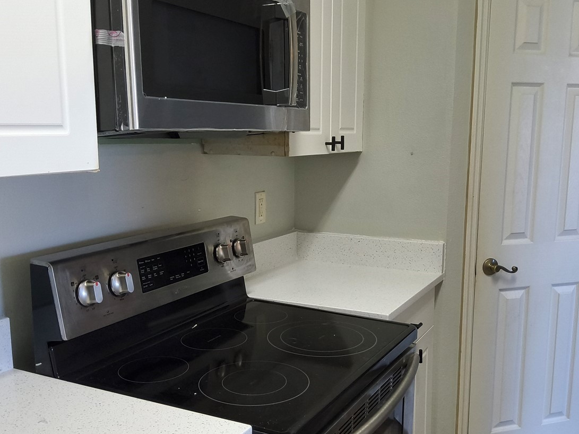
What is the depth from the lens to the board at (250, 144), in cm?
188.1
